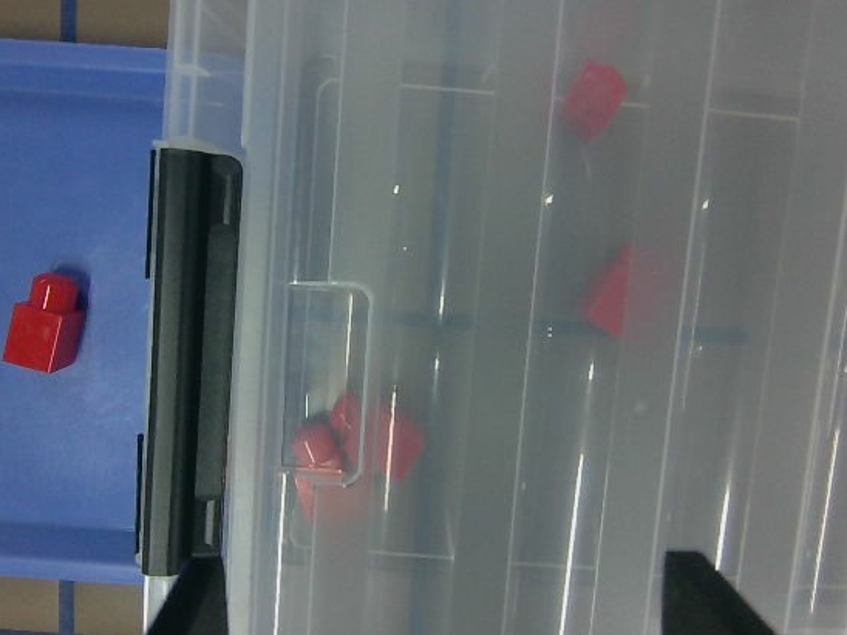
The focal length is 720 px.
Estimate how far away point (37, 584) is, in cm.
48.8
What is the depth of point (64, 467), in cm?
47.6
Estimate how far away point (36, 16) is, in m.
0.44
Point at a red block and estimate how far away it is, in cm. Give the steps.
Position in the image: (45, 325)
Opposite edges: (35, 370), (59, 274)
Apparent span = sqrt((59 - 35)^2 + (370 - 274)^2) = 99 px
Real span ≈ 6.1 cm
Depth = focal length * real span / apparent span = 720 * 6.1 / 99 = 44.4 cm
